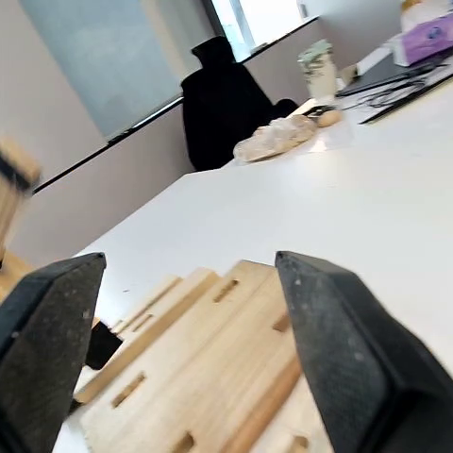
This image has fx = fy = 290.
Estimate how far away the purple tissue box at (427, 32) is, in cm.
63.4
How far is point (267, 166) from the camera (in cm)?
64.9
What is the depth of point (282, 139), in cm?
67.0
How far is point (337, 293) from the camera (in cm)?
6.7
